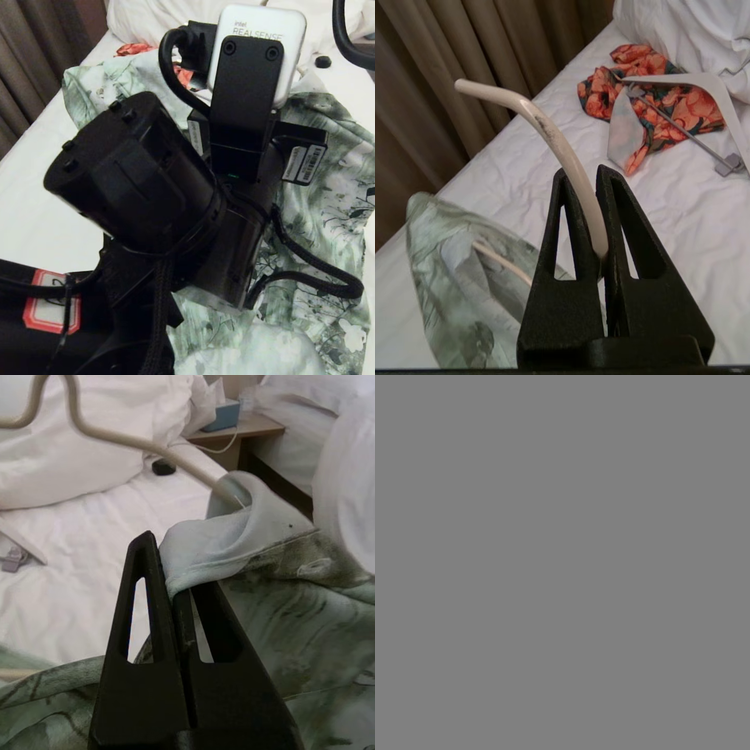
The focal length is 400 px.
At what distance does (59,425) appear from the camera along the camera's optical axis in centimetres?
78.9

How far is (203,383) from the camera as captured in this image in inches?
45.74

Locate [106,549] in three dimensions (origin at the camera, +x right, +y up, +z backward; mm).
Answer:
(-155, 25, -721)

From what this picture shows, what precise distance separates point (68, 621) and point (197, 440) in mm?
1070

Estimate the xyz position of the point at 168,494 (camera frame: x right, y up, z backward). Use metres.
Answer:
(-0.049, 0.159, -0.911)

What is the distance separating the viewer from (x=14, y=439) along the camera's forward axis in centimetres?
76.6

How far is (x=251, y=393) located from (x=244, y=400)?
0.191 ft

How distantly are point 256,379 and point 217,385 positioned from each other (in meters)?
0.361

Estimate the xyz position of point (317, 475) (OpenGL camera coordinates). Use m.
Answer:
(0.382, 0.265, -1.248)

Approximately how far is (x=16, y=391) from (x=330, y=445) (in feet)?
2.924

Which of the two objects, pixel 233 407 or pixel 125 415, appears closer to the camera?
pixel 125 415

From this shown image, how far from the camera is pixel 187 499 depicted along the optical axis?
0.896m

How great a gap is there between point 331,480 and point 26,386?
85.8 cm

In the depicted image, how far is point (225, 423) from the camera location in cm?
151.7

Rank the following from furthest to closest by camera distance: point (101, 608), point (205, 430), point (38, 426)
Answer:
point (205, 430), point (38, 426), point (101, 608)

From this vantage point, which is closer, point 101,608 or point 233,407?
point 101,608

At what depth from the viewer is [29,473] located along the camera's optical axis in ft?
2.548

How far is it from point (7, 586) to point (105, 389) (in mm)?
505

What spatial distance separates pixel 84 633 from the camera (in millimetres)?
545

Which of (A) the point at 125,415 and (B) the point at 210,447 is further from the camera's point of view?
(B) the point at 210,447

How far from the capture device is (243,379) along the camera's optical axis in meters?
1.770

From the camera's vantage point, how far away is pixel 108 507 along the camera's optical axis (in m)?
0.853

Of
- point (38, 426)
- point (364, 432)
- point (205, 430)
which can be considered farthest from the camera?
point (205, 430)
